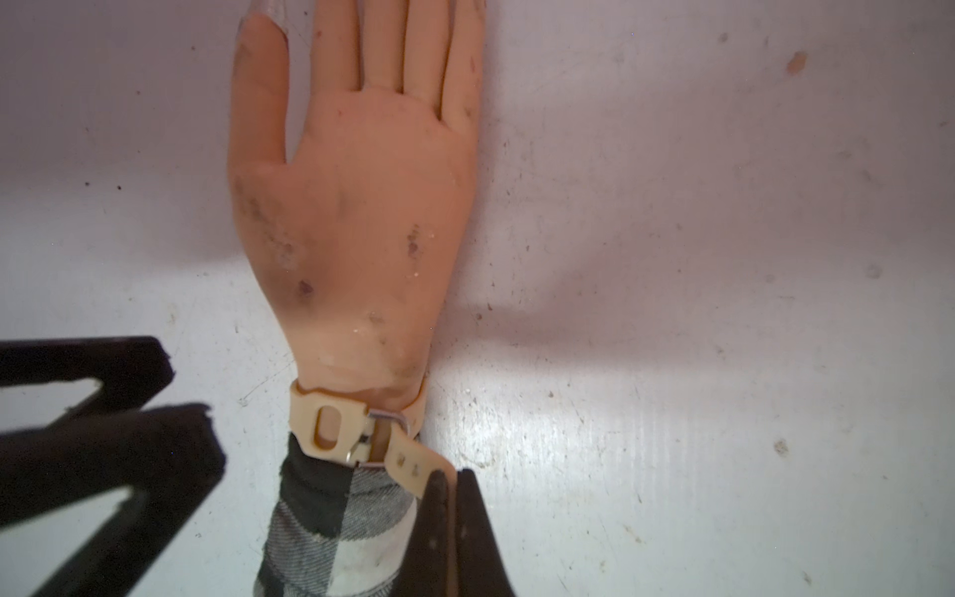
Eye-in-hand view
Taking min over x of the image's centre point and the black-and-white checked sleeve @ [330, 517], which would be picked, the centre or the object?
The object

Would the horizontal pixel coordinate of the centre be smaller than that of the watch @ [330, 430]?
No

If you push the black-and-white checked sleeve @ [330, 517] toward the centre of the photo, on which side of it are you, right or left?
Left

